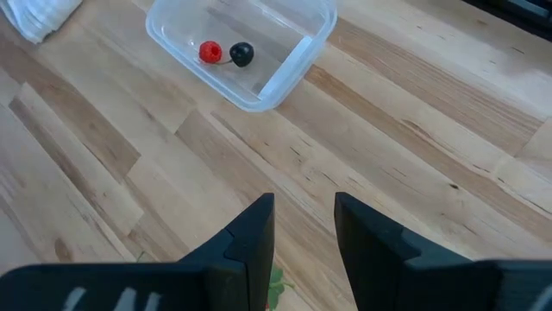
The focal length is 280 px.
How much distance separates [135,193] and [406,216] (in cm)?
28.7

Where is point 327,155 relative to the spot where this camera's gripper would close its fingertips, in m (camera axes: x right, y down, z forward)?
(0.034, -0.020, 0.159)

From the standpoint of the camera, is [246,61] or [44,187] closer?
[246,61]

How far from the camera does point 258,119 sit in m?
0.29

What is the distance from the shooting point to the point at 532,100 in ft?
0.76

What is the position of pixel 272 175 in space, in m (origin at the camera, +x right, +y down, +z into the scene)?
(-0.008, 0.019, 0.280)

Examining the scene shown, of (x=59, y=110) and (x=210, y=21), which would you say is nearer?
(x=210, y=21)

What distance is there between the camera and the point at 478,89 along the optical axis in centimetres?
24.4

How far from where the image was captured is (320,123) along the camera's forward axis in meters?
0.28

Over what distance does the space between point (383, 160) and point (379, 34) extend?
12.5cm

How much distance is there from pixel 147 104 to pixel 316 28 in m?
0.22

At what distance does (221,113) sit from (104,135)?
160mm

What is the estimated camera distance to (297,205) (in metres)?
0.27

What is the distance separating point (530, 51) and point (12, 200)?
60.6 centimetres

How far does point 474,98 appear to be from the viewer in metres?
0.24

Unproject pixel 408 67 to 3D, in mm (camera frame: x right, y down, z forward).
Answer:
(121, -84, 263)

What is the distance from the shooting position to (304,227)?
26.3 cm

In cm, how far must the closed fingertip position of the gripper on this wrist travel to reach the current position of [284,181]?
16.7

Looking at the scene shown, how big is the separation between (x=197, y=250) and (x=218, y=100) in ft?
0.87

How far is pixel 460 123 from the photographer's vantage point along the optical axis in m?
0.24

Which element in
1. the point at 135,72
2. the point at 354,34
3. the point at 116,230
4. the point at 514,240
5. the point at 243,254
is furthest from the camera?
the point at 135,72

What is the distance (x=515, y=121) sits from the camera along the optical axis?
231 millimetres

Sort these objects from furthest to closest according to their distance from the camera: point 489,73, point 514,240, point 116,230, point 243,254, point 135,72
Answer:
point 135,72, point 116,230, point 489,73, point 514,240, point 243,254

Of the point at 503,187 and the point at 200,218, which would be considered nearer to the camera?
the point at 503,187

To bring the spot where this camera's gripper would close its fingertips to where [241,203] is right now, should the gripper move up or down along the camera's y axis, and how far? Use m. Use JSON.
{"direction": "down", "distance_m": 0.029}

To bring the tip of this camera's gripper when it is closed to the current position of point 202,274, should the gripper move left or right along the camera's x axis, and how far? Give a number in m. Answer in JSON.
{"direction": "left", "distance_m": 0.020}

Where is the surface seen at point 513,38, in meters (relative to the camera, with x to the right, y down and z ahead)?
(0.204, -0.104, 0.243)
